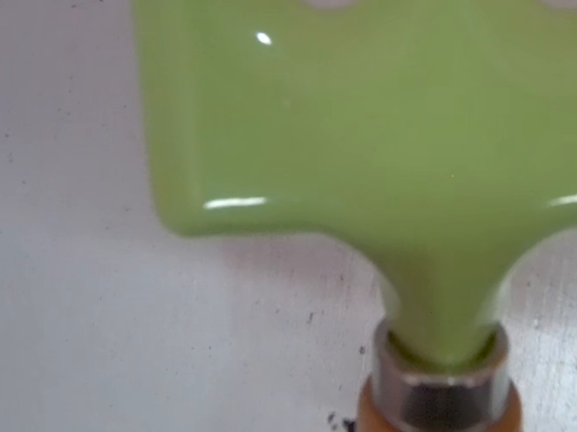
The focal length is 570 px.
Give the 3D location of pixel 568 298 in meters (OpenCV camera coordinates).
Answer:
(0.071, 0.020, 0.137)

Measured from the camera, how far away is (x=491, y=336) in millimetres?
72

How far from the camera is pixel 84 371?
0.194 metres

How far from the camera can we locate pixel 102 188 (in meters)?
0.180

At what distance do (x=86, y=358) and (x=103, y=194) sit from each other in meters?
0.047

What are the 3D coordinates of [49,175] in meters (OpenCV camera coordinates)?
(-0.065, -0.012, 0.185)

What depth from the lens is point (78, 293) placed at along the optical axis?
0.189 meters

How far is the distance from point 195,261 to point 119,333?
0.032m

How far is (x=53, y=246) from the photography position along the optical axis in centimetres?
18.9

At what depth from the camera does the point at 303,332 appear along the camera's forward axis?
16.6 cm

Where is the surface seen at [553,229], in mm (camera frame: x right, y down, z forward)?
(32, 2, 64)

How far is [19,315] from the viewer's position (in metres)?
0.198

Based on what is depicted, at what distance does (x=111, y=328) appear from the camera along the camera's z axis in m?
0.188

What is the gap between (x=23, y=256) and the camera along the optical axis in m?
0.194
